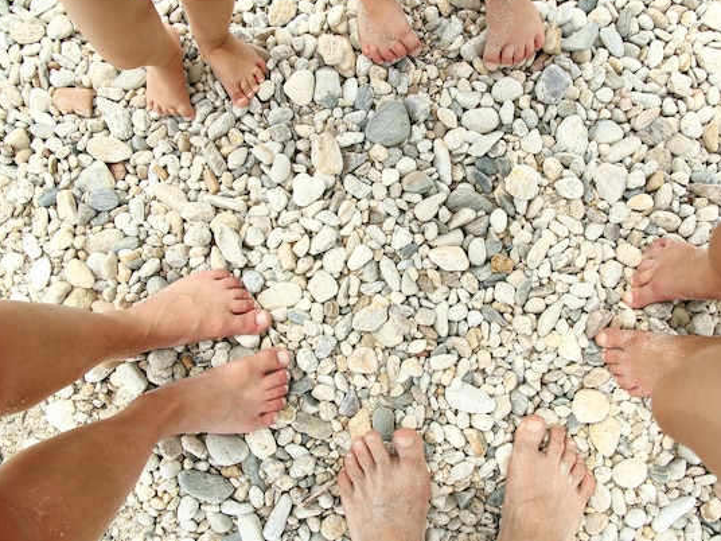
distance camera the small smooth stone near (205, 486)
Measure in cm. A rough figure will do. 145 cm
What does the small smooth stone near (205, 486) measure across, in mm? 40 mm
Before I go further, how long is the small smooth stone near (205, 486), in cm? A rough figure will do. 8 cm
